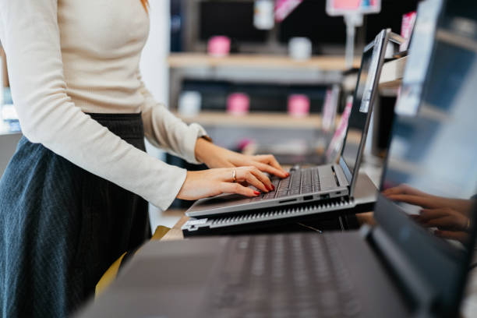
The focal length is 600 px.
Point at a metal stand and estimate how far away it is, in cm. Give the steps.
Pixel: (351, 36)
Edge pixels: (348, 68), (354, 14)
Apparent span = √((354 − 348)² + (68 − 14)²) = 54 px
True span ≈ 19.8 cm
Distance from the camera = focal length × true span ÷ apparent span = 600 × 19.8 ÷ 54 = 220.0 cm
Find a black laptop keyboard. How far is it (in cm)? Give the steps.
Pixel: (294, 184)
Edge pixels: (252, 199), (319, 175)
Apparent span = √((319 − 252)² + (199 − 175)²) = 71 px
True span ≈ 10.0 cm
Distance from the camera = focal length × true span ÷ apparent span = 600 × 10.0 ÷ 71 = 84.5 cm
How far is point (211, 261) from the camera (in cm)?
57.1
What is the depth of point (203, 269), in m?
0.56
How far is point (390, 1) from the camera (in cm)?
238.6
